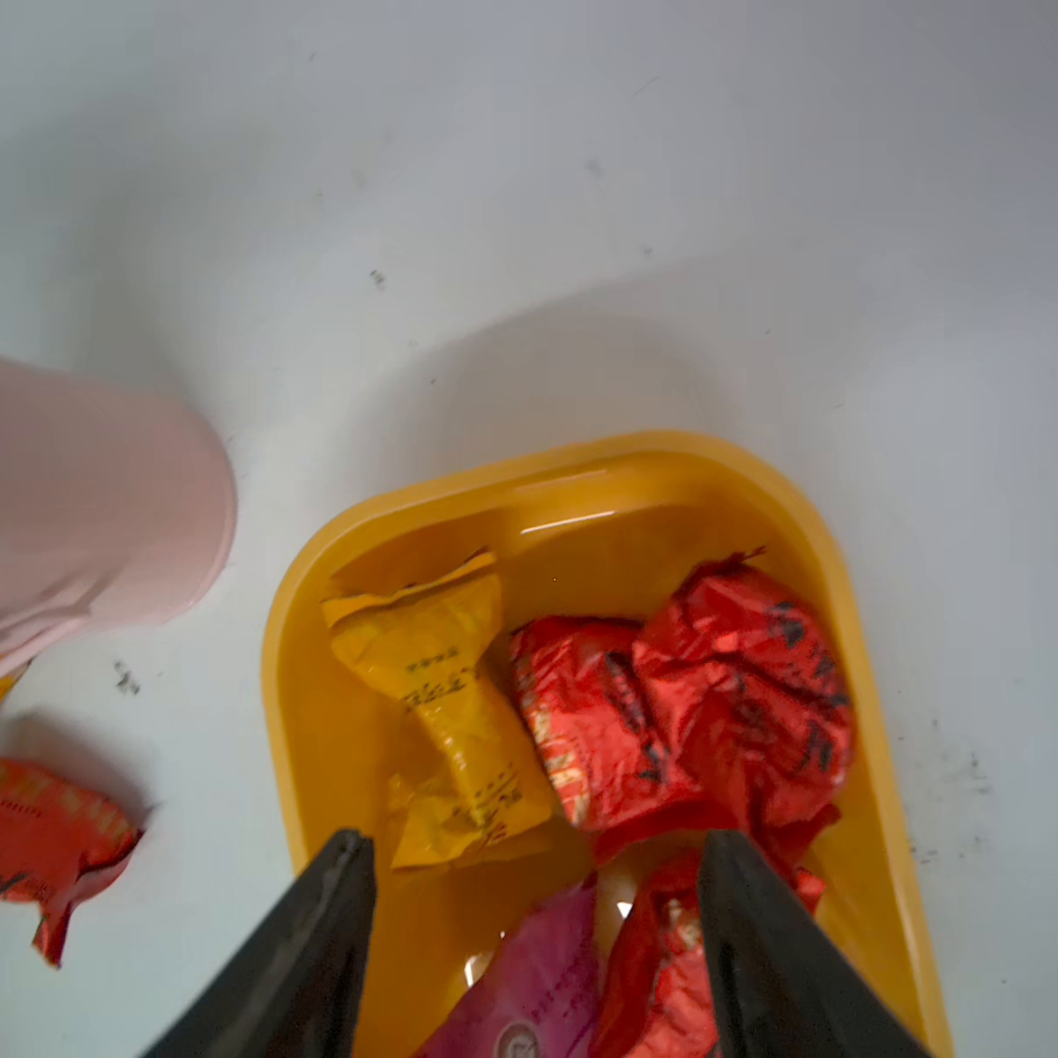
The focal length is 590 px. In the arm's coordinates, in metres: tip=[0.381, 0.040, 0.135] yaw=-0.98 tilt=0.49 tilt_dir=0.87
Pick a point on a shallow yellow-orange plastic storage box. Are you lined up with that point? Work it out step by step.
Shallow yellow-orange plastic storage box: at (599, 519)
Where the gripper would land: (565, 706)
Error right in the image ≈ 0.010 m
Error up in the image ≈ 0.054 m
Image right, in the arm's axes = (cos(yaw), sin(yaw)) = (cos(-0.98), sin(-0.98)) = (0.557, -0.830)
Image up, in the arm's axes = (-sin(yaw), cos(yaw)) = (0.830, 0.557)
Move = error right * image right + error up * image up = 0.010 * (0.557, -0.830) + 0.054 * (0.830, 0.557) = (0.050, 0.022) m
Target = tip + move = (0.381, 0.040) + (0.050, 0.022) = (0.431, 0.062) m
Distance to move = sqrt(0.050^2 + 0.022^2) = 0.055 m
Lined up (within 0.02 m)? 0.055 >= 0.02, so no
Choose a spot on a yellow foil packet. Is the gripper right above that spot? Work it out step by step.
Yellow foil packet: at (411, 641)
Where the gripper would land: (565, 706)
Error right in the image ≈ -0.045 m
Error up in the image ≈ 0.019 m
Image right, in the arm's axes = (cos(yaw), sin(yaw)) = (cos(-0.98), sin(-0.98)) = (0.557, -0.830)
Image up, in the arm's axes = (-sin(yaw), cos(yaw)) = (0.830, 0.557)
Move = error right * image right + error up * image up = -0.045 * (0.557, -0.830) + 0.019 * (0.830, 0.557) = (-0.009, 0.048) m
Target = tip + move = (0.381, 0.040) + (-0.009, 0.048) = (0.372, 0.088) m
Distance to move = sqrt((-0.009)^2 + 0.048^2) = 0.049 m
Lined up (within 0.02 m)? 0.049 >= 0.02, so no
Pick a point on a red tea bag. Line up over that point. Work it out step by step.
Red tea bag: at (23, 839)
Where the gripper would land: (565, 706)
Error right in the image ≈ -0.208 m
Error up in the image ≈ -0.061 m
Image right, in the arm's axes = (cos(yaw), sin(yaw)) = (cos(-0.98), sin(-0.98)) = (0.557, -0.830)
Image up, in the arm's axes = (-sin(yaw), cos(yaw)) = (0.830, 0.557)
Move = error right * image right + error up * image up = -0.208 * (0.557, -0.830) + (-0.061) * (0.830, 0.557) = (-0.166, 0.139) m
Target = tip + move = (0.381, 0.040) + (-0.166, 0.139) = (0.215, 0.179) m
Distance to move = sqrt((-0.166)^2 + 0.139^2) = 0.217 m
Already lined up (within 0.02 m)? 0.217 >= 0.02, so no
